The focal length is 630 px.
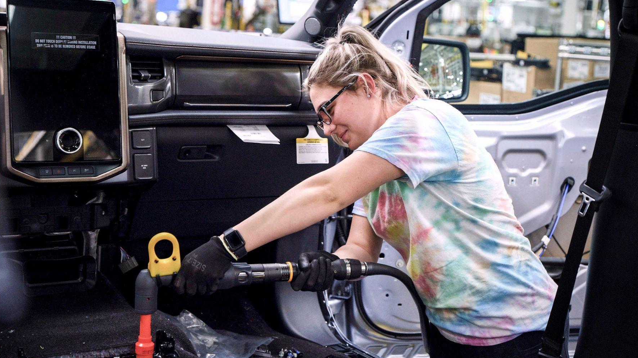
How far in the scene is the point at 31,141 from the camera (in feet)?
5.63

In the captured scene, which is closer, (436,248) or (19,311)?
(436,248)

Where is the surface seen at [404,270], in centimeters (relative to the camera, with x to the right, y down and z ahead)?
(35, 38, 258)

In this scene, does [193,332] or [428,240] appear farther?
[193,332]

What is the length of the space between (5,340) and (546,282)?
1.59 meters

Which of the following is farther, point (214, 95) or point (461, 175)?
point (214, 95)

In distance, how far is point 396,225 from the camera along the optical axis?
166 centimetres

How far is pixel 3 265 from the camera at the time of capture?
2.15 metres

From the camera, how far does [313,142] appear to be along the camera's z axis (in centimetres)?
229

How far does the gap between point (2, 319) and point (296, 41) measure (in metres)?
1.41

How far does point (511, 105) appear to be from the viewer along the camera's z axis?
8.75 ft

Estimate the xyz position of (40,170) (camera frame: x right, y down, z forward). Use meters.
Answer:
(-0.77, -0.02, 1.72)

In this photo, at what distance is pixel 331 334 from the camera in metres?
2.43

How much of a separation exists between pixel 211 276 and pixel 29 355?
79 cm

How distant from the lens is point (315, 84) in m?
1.69

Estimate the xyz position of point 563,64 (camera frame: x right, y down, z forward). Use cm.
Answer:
(205, -96, 526)

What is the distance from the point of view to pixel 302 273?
62.3 inches

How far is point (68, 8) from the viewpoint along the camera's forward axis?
173 cm

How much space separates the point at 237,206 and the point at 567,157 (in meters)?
1.41

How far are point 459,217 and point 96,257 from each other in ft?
4.64

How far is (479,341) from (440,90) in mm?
1395

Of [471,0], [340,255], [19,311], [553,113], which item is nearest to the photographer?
[340,255]

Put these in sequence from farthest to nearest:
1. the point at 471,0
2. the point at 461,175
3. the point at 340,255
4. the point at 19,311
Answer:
the point at 471,0, the point at 19,311, the point at 340,255, the point at 461,175
